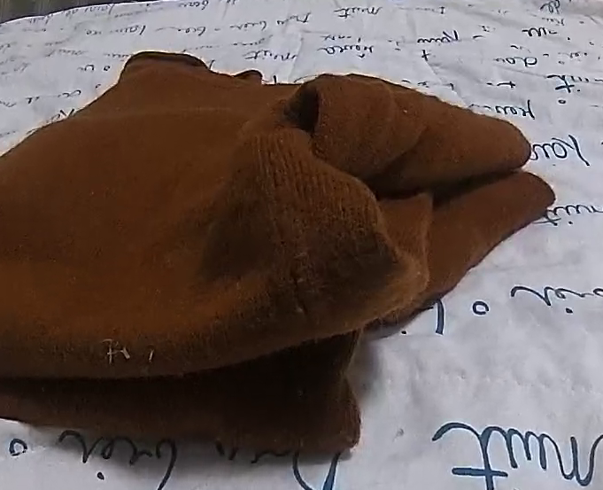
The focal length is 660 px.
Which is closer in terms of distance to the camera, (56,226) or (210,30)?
(56,226)

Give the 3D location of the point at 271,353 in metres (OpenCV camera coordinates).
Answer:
(-0.007, 0.023, 0.140)

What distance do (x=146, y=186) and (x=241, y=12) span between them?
484 millimetres

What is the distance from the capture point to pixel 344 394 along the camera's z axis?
151mm

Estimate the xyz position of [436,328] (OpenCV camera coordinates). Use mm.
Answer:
(41, 25, 199)

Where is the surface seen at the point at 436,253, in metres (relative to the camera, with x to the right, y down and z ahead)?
(0.044, 0.002, 0.213)

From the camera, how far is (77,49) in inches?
23.25

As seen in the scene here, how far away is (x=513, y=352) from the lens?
185mm

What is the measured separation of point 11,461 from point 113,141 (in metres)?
0.136

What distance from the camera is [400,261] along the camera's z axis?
0.413 ft

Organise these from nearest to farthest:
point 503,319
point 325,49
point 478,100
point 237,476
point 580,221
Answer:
point 237,476 < point 503,319 < point 580,221 < point 478,100 < point 325,49

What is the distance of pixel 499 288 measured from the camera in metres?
0.214

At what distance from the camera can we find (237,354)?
14.0cm

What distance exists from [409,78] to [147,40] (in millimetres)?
289

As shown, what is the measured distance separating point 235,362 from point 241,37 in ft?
1.633

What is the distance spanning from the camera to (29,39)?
67.1 cm

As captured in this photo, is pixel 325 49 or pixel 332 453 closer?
pixel 332 453

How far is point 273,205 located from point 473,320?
9.2 centimetres

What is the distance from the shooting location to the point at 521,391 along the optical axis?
0.560 feet

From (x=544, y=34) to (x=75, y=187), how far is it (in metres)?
0.492

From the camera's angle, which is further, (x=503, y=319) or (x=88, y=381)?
(x=503, y=319)

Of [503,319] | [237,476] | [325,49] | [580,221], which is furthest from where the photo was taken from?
[325,49]

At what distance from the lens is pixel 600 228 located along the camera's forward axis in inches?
9.68
